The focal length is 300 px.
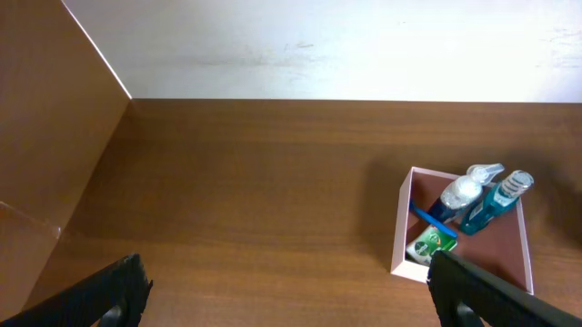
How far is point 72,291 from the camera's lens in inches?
2.67

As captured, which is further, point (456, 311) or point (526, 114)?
point (526, 114)

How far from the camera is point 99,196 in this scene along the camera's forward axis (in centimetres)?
69.2

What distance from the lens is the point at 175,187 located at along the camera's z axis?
69.3cm

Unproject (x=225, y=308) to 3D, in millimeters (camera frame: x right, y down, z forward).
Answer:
(-126, 267, 543)

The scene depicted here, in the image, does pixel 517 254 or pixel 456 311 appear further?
pixel 517 254

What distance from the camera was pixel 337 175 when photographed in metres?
0.683

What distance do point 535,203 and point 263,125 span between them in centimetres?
63.8

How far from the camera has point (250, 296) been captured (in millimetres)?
551

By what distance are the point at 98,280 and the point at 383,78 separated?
763mm

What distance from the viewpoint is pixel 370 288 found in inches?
21.48

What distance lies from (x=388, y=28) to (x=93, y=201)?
77.4cm

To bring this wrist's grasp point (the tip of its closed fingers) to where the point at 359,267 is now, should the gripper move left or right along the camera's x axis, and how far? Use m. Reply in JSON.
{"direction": "right", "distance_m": 0.129}

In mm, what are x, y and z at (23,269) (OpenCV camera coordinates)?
(-517, 201, 560)

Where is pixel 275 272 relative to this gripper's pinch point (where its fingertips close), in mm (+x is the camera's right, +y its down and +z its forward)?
(-32, 177, 476)

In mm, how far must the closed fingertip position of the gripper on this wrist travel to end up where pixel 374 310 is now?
508

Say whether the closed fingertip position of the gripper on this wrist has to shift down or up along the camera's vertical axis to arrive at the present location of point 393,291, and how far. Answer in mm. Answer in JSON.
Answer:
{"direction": "down", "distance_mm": 200}

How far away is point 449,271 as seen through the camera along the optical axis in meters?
0.085

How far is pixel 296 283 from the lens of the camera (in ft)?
1.833

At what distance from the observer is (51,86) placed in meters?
0.601

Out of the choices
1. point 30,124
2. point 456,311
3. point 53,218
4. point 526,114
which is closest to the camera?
point 456,311

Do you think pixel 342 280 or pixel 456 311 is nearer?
pixel 456 311

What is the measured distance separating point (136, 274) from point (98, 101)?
81.1 centimetres

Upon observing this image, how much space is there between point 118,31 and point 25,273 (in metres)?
0.546

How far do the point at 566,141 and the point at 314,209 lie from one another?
0.625m

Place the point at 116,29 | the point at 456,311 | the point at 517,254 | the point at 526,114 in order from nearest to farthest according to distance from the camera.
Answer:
1. the point at 456,311
2. the point at 517,254
3. the point at 116,29
4. the point at 526,114

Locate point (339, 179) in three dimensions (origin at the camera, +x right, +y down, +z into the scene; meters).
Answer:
(0.106, 0.035, 0.677)
